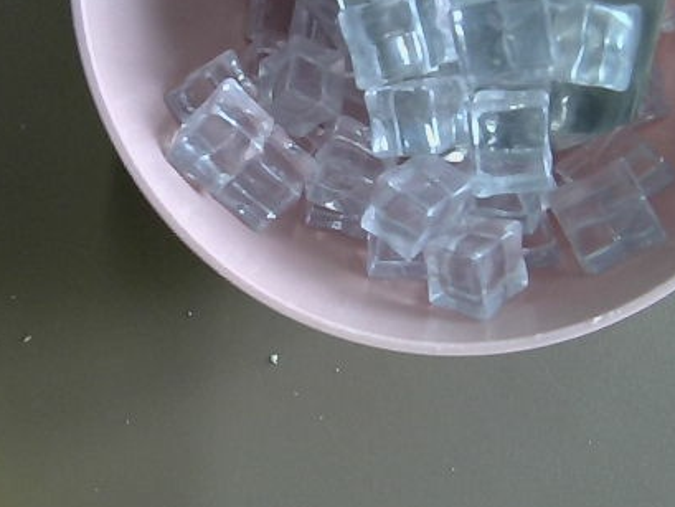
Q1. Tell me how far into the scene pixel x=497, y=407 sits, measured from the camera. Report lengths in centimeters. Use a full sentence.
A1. Pixel x=497, y=407 lies at roughly 31.3 cm from the camera.

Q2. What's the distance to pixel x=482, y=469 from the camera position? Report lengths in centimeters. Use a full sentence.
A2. Pixel x=482, y=469 has a depth from the camera of 31.4 cm.

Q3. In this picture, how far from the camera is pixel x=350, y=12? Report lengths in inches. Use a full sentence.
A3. In this image, the depth of pixel x=350, y=12 is roughly 8.2 in.

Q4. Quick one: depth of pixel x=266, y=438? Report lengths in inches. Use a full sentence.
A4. In this image, the depth of pixel x=266, y=438 is roughly 12.1 in.

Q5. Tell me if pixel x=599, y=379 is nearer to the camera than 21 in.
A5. yes

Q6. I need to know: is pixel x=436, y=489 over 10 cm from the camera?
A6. yes

